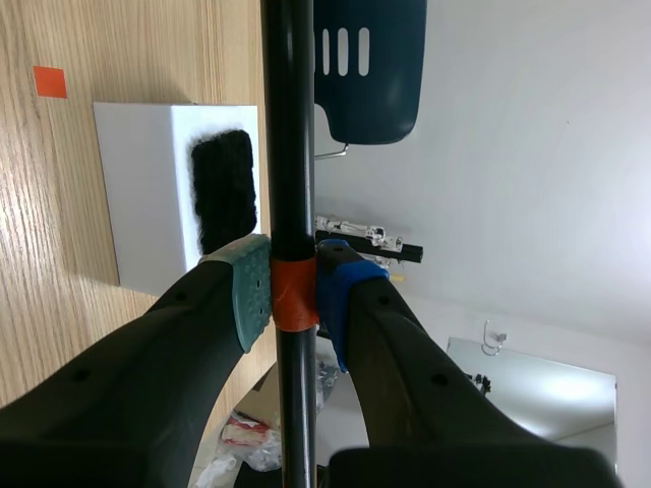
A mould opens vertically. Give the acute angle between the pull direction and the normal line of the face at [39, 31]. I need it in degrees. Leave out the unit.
0
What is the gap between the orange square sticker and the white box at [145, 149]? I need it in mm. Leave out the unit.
20
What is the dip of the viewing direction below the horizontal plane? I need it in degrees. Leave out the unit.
22
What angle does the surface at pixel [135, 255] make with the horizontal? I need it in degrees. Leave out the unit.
90
